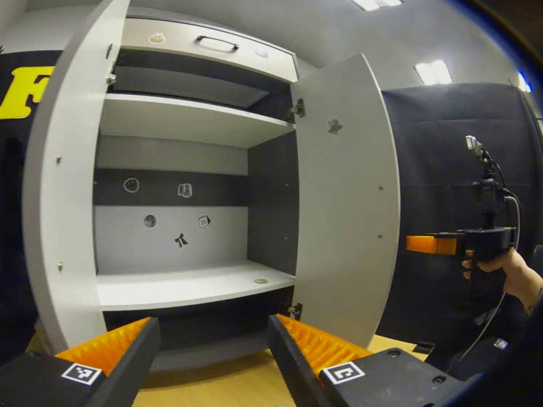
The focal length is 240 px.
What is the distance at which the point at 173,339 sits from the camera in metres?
0.482

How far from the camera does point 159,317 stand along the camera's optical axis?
58.5 cm

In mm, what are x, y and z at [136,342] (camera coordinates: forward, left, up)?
(89, 67, -88)

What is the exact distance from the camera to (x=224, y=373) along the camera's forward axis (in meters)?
0.475

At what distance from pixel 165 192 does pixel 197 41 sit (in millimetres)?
501

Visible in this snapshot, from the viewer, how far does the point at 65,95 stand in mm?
109

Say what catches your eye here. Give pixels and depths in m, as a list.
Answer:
- open cabinet (185,287): 0.468 m

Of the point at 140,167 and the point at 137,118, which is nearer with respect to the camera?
the point at 137,118

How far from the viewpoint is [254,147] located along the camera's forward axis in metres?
0.774

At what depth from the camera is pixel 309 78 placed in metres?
0.531

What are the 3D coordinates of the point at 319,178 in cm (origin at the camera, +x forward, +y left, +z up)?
(53.2, -11.4, 6.5)

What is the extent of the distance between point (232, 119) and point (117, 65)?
0.341m

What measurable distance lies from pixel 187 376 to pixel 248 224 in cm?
60.0

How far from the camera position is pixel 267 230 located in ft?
2.321

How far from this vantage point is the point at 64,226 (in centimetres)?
14.4

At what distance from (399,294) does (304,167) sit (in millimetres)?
709

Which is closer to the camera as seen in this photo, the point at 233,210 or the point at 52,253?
the point at 52,253

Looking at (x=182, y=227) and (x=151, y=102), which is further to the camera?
(x=182, y=227)
